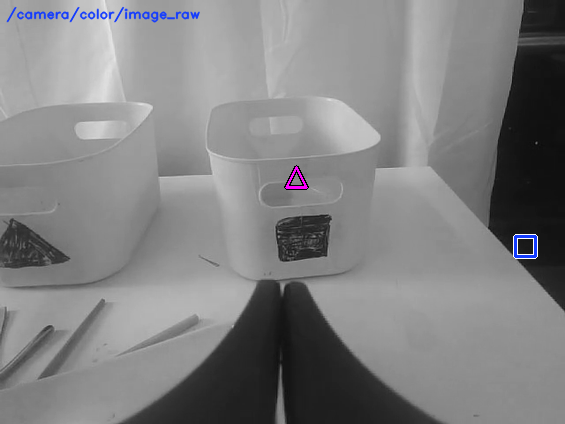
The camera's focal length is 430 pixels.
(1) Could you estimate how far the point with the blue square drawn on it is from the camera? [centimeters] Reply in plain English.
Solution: It's roughly 151.6 centimetres from the lens.
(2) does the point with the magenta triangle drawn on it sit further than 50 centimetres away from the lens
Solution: No
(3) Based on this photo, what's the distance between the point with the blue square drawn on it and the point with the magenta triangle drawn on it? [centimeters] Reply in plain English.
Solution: ~142.0 centimetres
